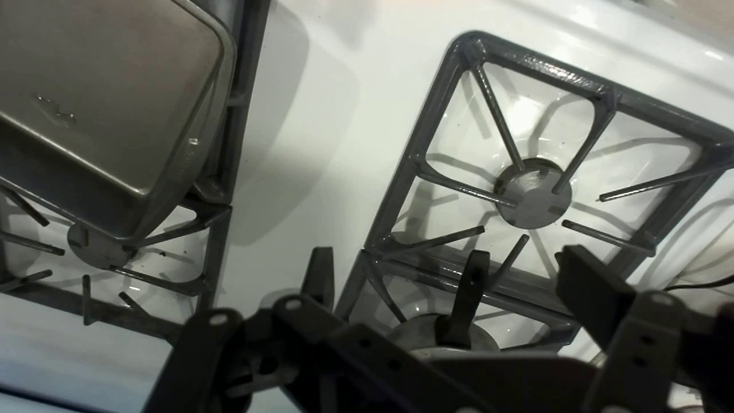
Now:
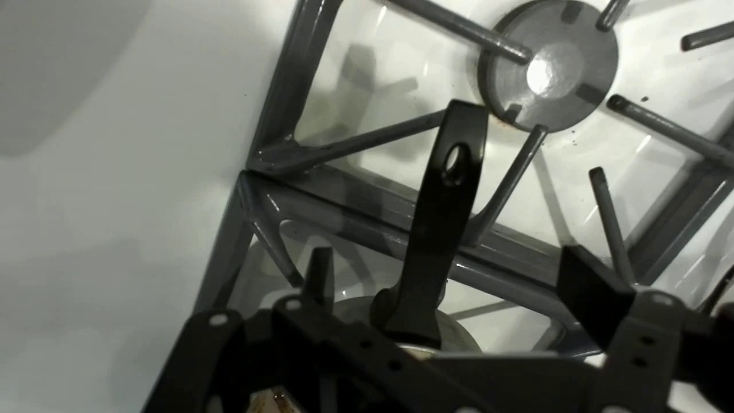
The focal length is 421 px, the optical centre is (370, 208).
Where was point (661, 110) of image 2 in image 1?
[608, 206]
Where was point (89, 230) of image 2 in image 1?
[278, 277]
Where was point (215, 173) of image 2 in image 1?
[345, 250]
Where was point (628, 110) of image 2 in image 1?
[573, 227]
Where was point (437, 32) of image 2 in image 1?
[469, 173]
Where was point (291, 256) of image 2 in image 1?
[385, 286]
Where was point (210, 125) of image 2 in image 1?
[345, 227]
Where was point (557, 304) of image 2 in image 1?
[546, 315]
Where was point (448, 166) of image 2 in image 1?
[472, 276]
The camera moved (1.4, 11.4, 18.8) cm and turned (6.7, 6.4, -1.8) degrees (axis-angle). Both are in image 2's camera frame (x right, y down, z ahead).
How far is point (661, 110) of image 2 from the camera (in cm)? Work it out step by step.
Match in image 1: (608, 206)
Lens distortion: small
Corrected for the turn = (608, 206) rotated by (-6.7, -6.4, 1.8) degrees = (550, 261)
Disparity in y = 261 - 110 = 151 px
Pixels from centre = 261 - 208 = 53 px
Depth = (focal length × move down - pixels from centre × move ahead) / disparity = (421 × 11.4 - 53 × 18.8) / 151 = (4799.4 - 996.4) / 151 = 3803 / 151 = 25.2 cm
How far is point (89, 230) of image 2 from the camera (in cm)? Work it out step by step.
Match in image 1: (278, 277)
Lens distortion: small
Corrected for the turn = (278, 277) rotated by (-6.7, -6.4, 1.8) degrees = (221, 328)
Disparity in x = 221 - 89 = 132 px
Pixels from centre = 221 - 370 = -149 px
Depth = (focal length × move right - pixels from centre × move ahead) / disparity = (421 × 1.4 - (-149) × 18.8) / 132 = (589.4 - (-2801.2)) / 132 = 3390.6 / 132 = 25.7 cm
